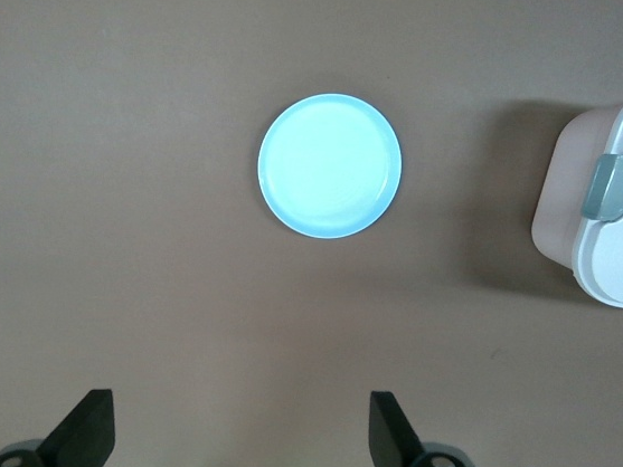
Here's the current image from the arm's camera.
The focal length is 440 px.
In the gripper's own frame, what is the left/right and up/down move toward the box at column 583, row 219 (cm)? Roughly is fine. 34cm right, then 7cm up
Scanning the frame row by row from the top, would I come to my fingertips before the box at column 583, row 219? no
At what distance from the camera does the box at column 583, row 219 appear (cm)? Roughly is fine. ~45cm
